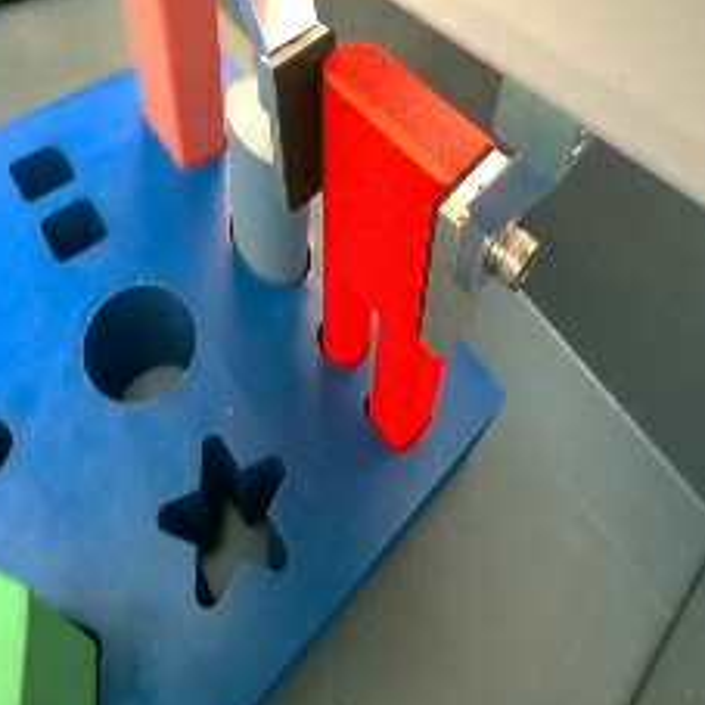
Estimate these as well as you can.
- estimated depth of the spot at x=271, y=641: 15.7cm.
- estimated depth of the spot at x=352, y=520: 17.7cm.
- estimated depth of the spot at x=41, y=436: 17.2cm.
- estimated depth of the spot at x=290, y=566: 16.7cm.
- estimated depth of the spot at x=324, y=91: 13.4cm.
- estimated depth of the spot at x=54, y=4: 35.1cm.
